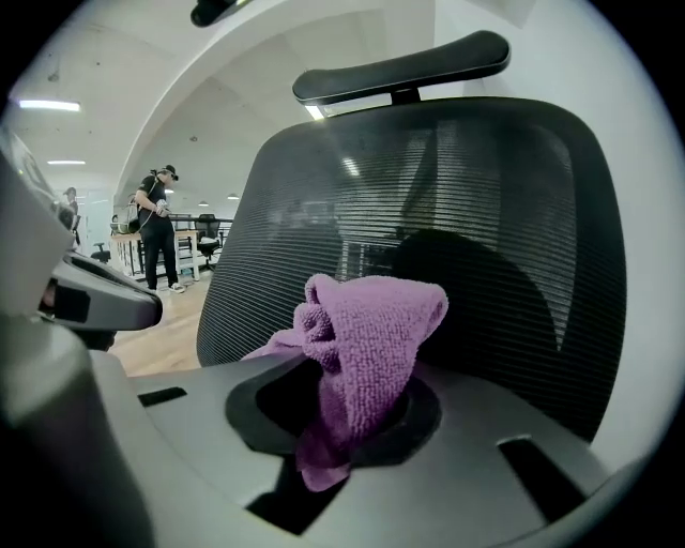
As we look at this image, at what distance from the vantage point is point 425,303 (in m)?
0.08

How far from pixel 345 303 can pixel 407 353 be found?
0.127 feet

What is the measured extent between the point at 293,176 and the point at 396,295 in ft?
0.68

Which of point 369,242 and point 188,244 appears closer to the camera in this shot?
point 369,242

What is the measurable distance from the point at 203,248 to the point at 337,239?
3170 millimetres

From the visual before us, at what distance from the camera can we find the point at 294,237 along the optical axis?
16.3 centimetres

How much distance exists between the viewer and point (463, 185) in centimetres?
10.6

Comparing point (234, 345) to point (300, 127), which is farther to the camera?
point (300, 127)

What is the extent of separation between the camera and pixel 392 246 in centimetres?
12.0

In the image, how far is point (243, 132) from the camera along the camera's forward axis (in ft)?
8.86

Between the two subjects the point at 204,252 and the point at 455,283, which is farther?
the point at 204,252

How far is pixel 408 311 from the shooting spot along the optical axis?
7.5 centimetres

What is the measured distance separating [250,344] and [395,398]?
145 mm

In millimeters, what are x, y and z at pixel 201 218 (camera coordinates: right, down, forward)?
(-2570, -964, 2419)

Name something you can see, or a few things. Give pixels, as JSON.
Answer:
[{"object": "mesh office chair", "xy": [428, 215]}]

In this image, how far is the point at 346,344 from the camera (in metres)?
0.07

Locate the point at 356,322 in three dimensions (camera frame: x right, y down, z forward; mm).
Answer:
(8, 24, 71)

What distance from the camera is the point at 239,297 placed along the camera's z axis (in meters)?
0.17
